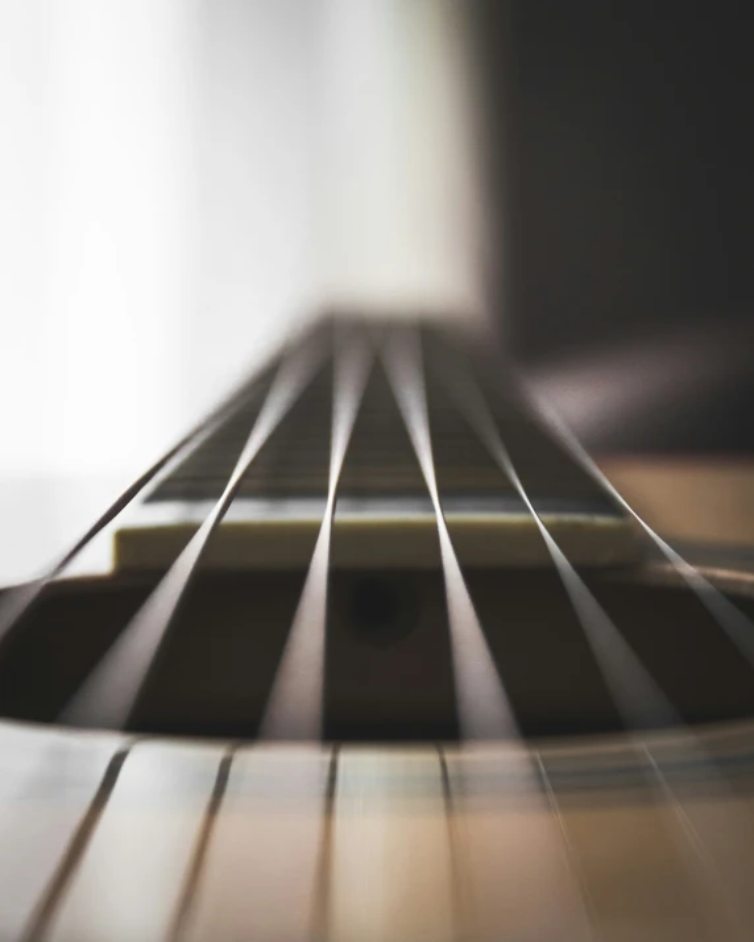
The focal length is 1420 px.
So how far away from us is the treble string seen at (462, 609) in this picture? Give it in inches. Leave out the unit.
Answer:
5.6
